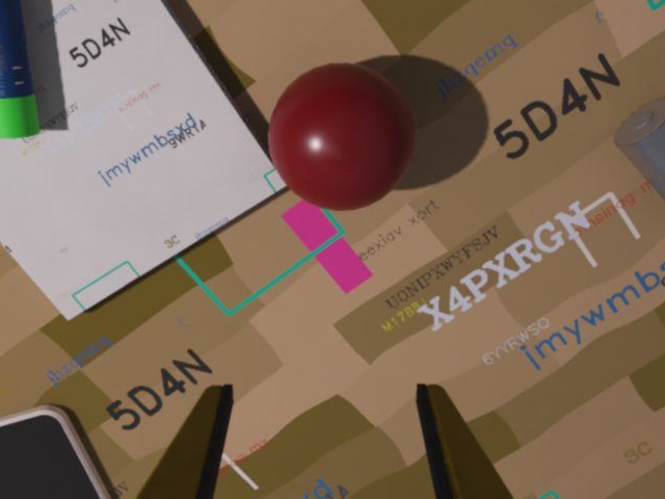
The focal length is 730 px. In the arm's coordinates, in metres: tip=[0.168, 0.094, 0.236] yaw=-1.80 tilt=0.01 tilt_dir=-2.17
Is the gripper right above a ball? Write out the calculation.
Ball: at (341, 136)
Spot straight below the gripper: (320, 159)
Error right in the picture ≈ 0.009 m
Error up in the picture ≈ 0.009 m
Picture right, in the arm's axes = (cos(yaw), sin(yaw)) = (cos(-1.80), sin(-1.80)) = (-0.227, -0.974)
Picture up, in the arm's axes = (-sin(yaw), cos(yaw)) = (0.974, -0.227)
Move = error right * picture right + error up * picture up = 0.009 * (-0.227, -0.974) + 0.009 * (0.974, -0.227) = (0.007, -0.011) m
Target = tip + move = (0.168, 0.094) + (0.007, -0.011) = (0.175, 0.083) m
Length of the move = sqrt(0.007^2 + (-0.011)^2) = 0.013 m
Lined up (within 0.02 m)? 0.013 < 0.02, so yes
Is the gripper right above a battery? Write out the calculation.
Battery: at (4, 68)
Spot straight below the gripper: (320, 159)
Error right in the picture ≈ -0.137 m
Error up in the picture ≈ 0.032 m
Picture right, in the arm's axes = (cos(yaw), sin(yaw)) = (cos(-1.80), sin(-1.80)) = (-0.227, -0.974)
Picture up, in the arm's axes = (-sin(yaw), cos(yaw)) = (0.974, -0.227)
Move = error right * picture right + error up * picture up = -0.137 * (-0.227, -0.974) + 0.032 * (0.974, -0.227) = (0.062, 0.126) m
Target = tip + move = (0.168, 0.094) + (0.062, 0.126) = (0.230, 0.220) m
Length of the move = sqrt(0.062^2 + 0.126^2) = 0.140 m
Lined up (within 0.02 m)? 0.140 >= 0.02, so no
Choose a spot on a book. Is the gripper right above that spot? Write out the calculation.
Book: at (99, 146)
Spot straight below the gripper: (320, 159)
Error right in the picture ≈ -0.106 m
Error up in the picture ≈ -0.007 m
Picture right, in the arm's axes = (cos(yaw), sin(yaw)) = (cos(-1.80), sin(-1.80)) = (-0.227, -0.974)
Picture up, in the arm's axes = (-sin(yaw), cos(yaw)) = (0.974, -0.227)
Move = error right * picture right + error up * picture up = -0.106 * (-0.227, -0.974) + (-0.007) * (0.974, -0.227) = (0.017, 0.105) m
Target = tip + move = (0.168, 0.094) + (0.017, 0.105) = (0.185, 0.199) m
Length of the move = sqrt(0.017^2 + 0.105^2) = 0.106 m
Lined up (within 0.02 m)? 0.106 >= 0.02, so no
